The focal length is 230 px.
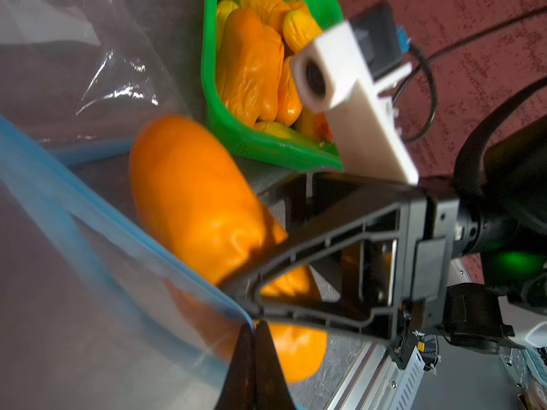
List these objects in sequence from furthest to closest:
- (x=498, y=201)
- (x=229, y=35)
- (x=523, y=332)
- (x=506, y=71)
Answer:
1. (x=506, y=71)
2. (x=523, y=332)
3. (x=229, y=35)
4. (x=498, y=201)

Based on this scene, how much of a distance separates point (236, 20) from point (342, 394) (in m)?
0.488

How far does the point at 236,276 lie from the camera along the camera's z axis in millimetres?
90

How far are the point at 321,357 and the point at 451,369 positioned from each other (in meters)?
0.569

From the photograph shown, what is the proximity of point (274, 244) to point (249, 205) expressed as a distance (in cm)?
2.0

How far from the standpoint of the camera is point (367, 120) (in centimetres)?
12.2

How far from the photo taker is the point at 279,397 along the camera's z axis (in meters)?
0.061

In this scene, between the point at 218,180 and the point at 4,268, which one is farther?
the point at 4,268

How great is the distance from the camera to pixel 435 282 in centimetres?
10.8

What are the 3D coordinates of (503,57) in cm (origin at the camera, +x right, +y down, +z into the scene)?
(44.6, -27.1, 48.8)

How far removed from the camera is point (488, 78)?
51.1 centimetres

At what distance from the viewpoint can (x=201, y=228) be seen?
0.293 feet

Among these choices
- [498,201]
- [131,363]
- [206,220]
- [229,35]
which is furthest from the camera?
[229,35]

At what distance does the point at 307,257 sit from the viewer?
0.094 meters

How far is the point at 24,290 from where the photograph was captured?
17.7 centimetres

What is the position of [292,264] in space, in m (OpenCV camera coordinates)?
(0.007, 0.022, 0.094)

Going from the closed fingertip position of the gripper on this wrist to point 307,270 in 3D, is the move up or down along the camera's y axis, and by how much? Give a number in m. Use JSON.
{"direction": "up", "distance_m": 0.020}

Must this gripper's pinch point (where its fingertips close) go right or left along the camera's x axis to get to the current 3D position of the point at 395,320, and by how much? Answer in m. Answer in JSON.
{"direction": "right", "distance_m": 0.061}

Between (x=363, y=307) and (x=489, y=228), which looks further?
(x=489, y=228)

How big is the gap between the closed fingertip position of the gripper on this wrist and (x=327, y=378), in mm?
303

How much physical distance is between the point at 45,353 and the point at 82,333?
0.085ft

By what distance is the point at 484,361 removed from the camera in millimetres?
591

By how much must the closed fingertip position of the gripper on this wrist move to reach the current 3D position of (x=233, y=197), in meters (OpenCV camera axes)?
(-0.009, -0.053, 0.003)

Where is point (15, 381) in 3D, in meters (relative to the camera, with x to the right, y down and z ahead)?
(-0.201, 0.129, 0.163)

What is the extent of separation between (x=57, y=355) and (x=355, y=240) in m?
0.254

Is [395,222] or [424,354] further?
[424,354]

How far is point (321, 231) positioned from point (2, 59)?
13.40 inches
